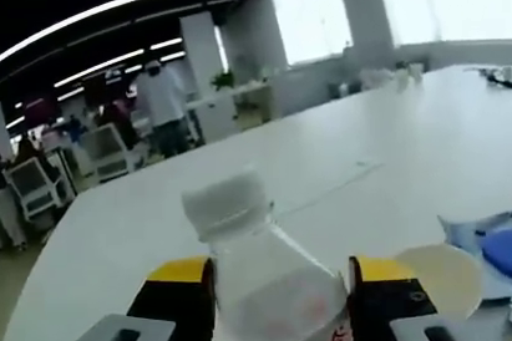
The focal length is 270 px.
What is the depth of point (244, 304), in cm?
8.5
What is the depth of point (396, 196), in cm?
35.2
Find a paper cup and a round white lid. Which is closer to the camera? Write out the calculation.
Paper cup: pixel (447, 271), depth: about 12.6 cm
Round white lid: pixel (231, 203), depth: about 9.6 cm
Depths: 9.6 < 12.6
Answer: round white lid
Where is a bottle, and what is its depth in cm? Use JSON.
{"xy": [280, 300], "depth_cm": 8.5}
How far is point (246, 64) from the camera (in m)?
5.646
